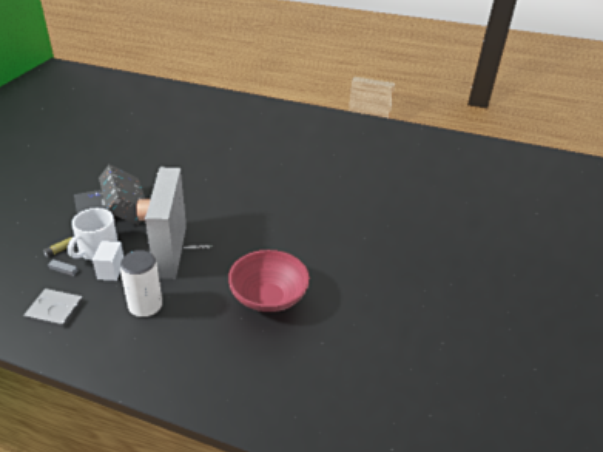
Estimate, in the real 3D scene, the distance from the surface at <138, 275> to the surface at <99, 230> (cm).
21.5 centimetres
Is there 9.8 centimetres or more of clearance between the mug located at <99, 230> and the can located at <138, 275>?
yes
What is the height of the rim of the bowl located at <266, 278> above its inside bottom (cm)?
5.0 centimetres
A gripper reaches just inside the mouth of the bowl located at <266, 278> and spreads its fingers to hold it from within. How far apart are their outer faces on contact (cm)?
15.1 centimetres
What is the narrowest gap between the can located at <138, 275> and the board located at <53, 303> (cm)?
9.6 centimetres
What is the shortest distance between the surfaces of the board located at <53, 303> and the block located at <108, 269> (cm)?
6.4 centimetres
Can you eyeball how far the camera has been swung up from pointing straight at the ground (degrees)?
51°
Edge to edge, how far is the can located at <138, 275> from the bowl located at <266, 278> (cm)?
13.5 centimetres
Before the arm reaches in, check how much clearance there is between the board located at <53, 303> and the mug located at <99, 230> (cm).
8.5 centimetres
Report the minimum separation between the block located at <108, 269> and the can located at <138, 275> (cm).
6.9 centimetres
